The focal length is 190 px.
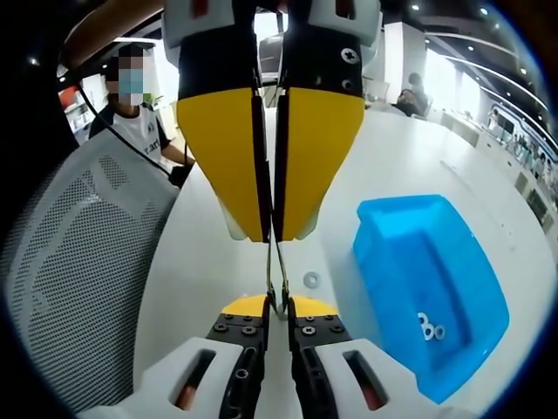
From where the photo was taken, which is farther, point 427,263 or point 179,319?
point 427,263

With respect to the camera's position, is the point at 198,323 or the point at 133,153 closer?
the point at 198,323

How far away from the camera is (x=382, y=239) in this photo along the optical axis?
11.2 centimetres

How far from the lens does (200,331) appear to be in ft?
0.39

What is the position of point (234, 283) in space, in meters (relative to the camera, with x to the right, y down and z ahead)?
(-0.041, 0.062, 0.151)

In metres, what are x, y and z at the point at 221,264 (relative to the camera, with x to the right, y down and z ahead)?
(-0.057, 0.048, 0.166)

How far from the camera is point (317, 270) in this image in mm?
158

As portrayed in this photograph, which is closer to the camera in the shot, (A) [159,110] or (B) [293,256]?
(B) [293,256]

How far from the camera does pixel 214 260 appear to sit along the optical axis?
169 mm

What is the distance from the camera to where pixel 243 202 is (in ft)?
0.17

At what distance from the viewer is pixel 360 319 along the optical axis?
12.0 centimetres

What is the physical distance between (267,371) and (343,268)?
110 millimetres

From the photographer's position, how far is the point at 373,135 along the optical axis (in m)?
0.40

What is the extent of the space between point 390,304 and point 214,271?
0.15 metres

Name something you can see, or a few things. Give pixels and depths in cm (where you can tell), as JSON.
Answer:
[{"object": "single tweezers", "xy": [272, 271]}, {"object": "table", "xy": [392, 157], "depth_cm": 31.3}]

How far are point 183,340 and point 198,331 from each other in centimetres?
1.7

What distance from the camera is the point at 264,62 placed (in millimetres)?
685

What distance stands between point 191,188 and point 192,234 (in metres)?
0.10
